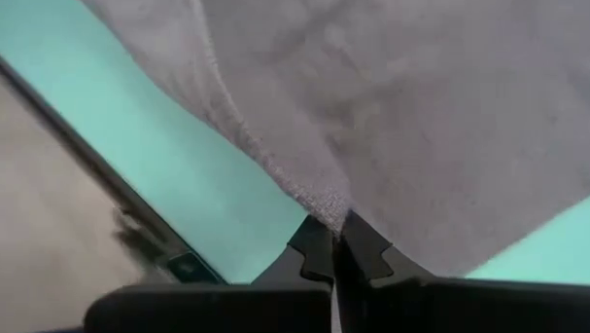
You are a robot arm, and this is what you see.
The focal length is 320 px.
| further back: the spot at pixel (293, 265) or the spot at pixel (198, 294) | the spot at pixel (293, 265) |
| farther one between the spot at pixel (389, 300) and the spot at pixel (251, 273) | the spot at pixel (251, 273) |
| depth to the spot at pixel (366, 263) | 7 centimetres |
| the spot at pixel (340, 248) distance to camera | 8 centimetres |
